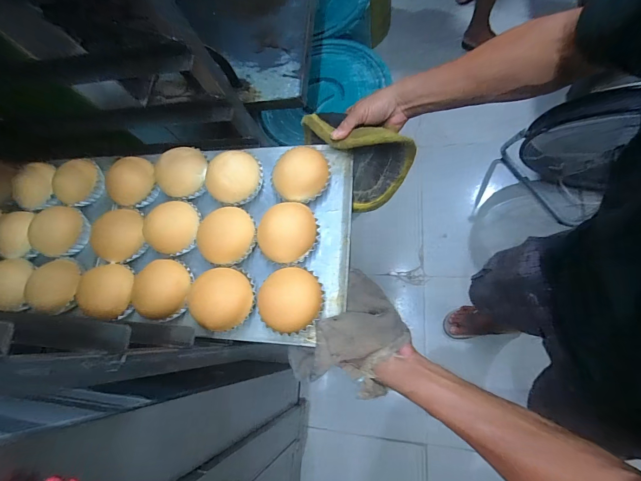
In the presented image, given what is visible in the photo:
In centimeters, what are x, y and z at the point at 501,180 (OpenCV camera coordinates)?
(72.7, -23.9, 129.5)

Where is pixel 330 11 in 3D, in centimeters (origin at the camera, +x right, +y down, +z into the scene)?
(3.2, -75.5, 106.7)

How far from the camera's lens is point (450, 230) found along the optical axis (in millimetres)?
1323

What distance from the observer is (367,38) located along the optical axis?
1175 millimetres

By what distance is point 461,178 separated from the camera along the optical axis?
4.411 ft

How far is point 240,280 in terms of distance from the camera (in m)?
0.482

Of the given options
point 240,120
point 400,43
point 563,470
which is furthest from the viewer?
point 400,43

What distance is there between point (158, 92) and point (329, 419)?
1179 millimetres

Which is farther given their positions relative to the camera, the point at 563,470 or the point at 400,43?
the point at 400,43

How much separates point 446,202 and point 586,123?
0.573m

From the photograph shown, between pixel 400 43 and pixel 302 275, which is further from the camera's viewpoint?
pixel 400 43

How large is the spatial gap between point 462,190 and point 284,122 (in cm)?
78.7

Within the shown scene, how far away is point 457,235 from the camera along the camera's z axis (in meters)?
1.309

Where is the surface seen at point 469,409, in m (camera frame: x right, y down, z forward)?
(0.164, 0.186, 0.355)

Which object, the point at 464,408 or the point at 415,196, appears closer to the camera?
the point at 464,408

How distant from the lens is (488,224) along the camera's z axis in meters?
1.290

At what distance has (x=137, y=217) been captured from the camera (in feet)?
1.844

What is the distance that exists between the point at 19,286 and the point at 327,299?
53.9 centimetres

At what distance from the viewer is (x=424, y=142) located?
4.461 ft

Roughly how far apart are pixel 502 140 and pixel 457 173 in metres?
0.203

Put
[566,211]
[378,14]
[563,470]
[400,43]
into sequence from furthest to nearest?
[400,43] → [378,14] → [566,211] → [563,470]

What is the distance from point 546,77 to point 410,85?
0.555 ft

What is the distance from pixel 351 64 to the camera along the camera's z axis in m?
1.012
